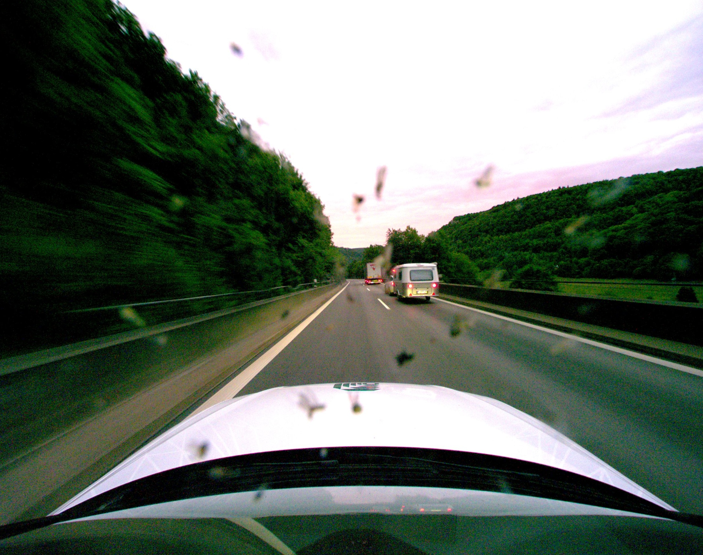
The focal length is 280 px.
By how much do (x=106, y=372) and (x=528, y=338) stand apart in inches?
300

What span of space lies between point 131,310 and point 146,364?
243 inches

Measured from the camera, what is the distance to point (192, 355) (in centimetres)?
466

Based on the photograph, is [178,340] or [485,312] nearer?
[178,340]

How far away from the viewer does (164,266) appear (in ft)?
30.3

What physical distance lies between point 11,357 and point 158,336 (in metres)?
1.38

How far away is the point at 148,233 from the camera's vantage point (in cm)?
1106

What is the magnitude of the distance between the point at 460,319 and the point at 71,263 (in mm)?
11087

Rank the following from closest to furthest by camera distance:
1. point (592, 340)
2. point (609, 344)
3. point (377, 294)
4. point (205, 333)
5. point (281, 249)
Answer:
point (205, 333) → point (609, 344) → point (592, 340) → point (377, 294) → point (281, 249)

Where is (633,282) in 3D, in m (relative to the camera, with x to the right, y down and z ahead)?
(6.41, 0.12, 6.34)

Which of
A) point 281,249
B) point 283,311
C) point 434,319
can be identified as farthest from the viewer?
point 281,249

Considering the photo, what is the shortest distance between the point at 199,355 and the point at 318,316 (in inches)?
253

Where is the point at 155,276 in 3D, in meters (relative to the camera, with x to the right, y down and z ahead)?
(-6.20, -0.02, 8.85)

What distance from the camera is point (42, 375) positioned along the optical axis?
2464 mm

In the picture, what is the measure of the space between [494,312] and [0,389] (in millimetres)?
11980

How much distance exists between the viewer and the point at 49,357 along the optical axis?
8.44 ft

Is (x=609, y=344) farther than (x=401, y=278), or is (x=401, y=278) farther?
(x=401, y=278)

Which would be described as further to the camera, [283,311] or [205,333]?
[283,311]

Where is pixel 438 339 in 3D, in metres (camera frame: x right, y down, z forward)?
(2.11, 1.47, 6.73)

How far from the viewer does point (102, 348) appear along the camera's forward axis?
10.1 feet

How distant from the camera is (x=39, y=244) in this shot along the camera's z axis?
5801 mm

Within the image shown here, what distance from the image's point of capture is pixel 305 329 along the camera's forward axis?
837cm

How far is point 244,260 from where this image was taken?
91.6 ft
